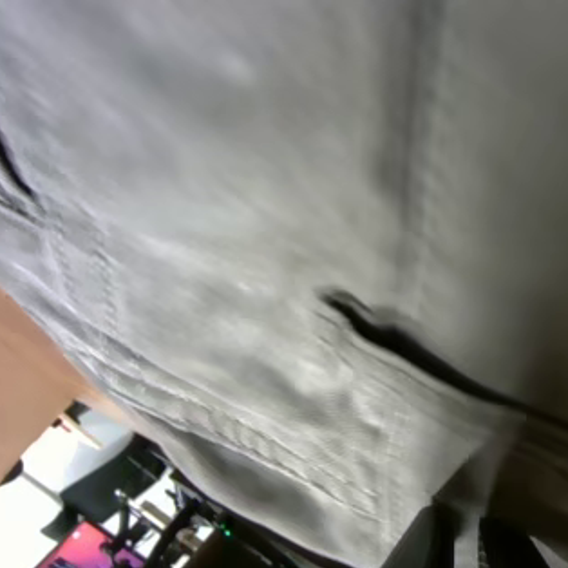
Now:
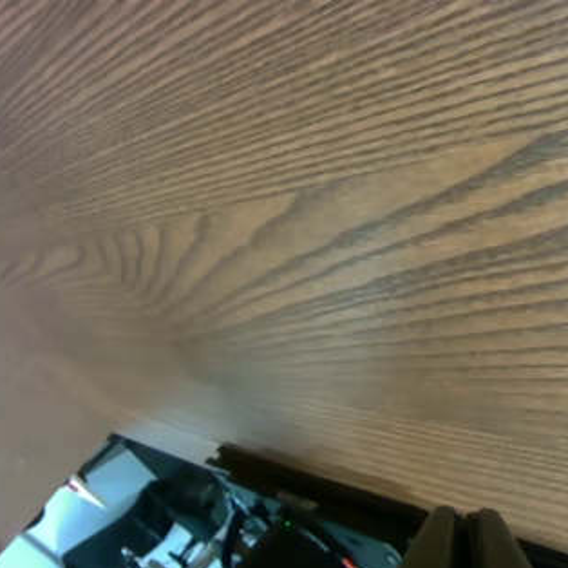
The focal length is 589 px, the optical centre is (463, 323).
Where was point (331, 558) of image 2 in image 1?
out of view
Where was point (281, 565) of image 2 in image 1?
out of view
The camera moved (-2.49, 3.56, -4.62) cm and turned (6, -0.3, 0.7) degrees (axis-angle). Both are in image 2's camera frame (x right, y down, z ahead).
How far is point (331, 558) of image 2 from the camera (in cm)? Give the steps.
In image 1: out of view, so can't triangulate
Depth by eye ~ 39.6 cm
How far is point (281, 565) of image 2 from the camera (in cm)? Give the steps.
In image 1: out of view, so can't triangulate
Depth by eye ~ 38.0 cm
